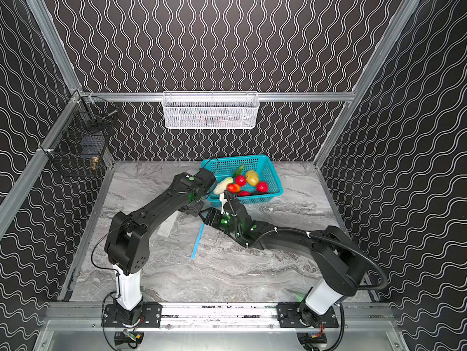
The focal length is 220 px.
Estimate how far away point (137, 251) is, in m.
0.48
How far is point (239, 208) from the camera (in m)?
0.67
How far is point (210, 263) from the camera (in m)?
0.88
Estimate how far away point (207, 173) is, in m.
0.71
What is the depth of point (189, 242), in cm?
93.4
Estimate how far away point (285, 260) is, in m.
0.89
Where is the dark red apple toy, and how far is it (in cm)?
(240, 180), 107.9 cm
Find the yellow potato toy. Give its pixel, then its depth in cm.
(251, 177), 110.3 cm
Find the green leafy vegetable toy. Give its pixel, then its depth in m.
(238, 172), 1.116 m
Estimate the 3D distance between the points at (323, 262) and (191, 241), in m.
0.57
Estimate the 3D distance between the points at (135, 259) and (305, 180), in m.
0.99
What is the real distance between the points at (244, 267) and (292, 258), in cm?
20.3
